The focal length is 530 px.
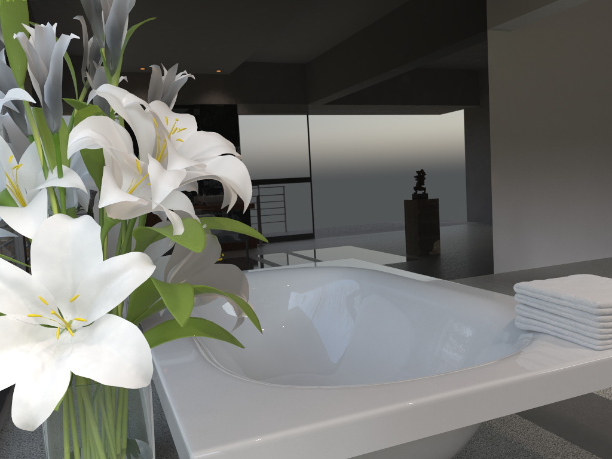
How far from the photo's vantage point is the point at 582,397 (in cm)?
226

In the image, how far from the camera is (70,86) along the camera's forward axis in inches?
144

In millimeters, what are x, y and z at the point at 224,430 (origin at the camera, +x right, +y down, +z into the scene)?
(-158, 399, 1027)

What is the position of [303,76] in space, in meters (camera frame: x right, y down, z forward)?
(-0.02, -1.20, 4.30)

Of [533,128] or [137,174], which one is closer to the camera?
[137,174]

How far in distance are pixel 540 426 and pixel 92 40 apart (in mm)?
2023

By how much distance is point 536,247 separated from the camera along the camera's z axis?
17.5ft

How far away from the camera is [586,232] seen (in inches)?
220

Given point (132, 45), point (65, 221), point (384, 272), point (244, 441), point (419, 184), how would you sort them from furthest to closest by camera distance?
point (419, 184)
point (132, 45)
point (384, 272)
point (244, 441)
point (65, 221)

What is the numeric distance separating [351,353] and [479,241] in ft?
9.49

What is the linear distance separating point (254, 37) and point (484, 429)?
3.26 m

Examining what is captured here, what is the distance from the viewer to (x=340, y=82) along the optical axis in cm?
443

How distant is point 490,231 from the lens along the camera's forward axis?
5.10 metres

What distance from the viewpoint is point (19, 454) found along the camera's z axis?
2024 millimetres

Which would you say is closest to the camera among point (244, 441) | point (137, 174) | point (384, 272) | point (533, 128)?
point (137, 174)

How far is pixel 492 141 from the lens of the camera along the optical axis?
199 inches

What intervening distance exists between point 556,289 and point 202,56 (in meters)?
3.24

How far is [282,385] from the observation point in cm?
124

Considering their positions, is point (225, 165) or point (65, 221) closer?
point (65, 221)

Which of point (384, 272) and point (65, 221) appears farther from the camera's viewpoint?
point (384, 272)

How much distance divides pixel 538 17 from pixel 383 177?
77.1 inches

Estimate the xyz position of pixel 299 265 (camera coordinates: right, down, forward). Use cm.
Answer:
(-4, 24, 304)

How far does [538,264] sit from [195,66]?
3812mm
